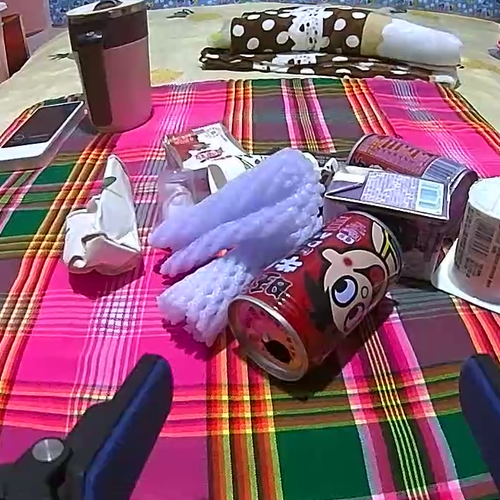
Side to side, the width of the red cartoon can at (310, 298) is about 45 millimeters.
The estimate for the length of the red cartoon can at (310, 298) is 95 millimeters.
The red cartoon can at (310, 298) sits 189 millimeters from the camera.
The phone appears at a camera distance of 390 millimeters.
